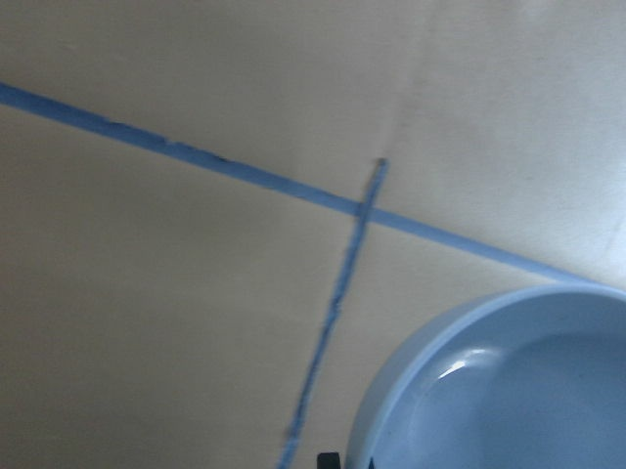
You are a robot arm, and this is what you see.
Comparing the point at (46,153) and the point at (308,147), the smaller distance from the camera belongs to the point at (46,153).
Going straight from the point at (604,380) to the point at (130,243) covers 245mm.
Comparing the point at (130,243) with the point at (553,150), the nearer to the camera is the point at (130,243).
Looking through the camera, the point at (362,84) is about 303mm away.
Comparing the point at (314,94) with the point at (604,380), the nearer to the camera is the point at (604,380).
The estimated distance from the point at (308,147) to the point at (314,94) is 34mm.
